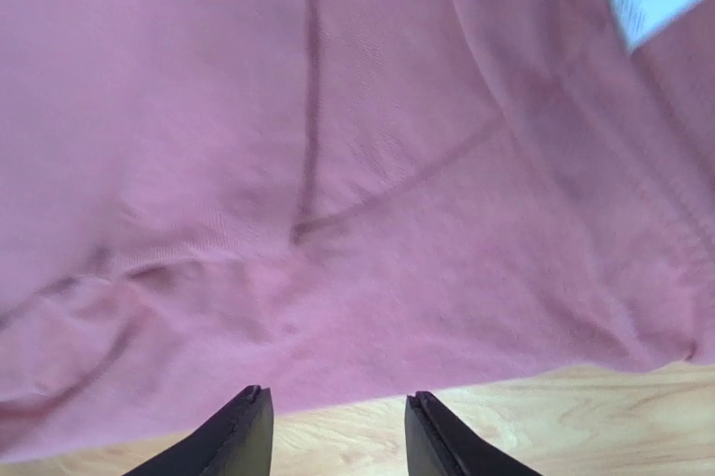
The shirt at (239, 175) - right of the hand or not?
No
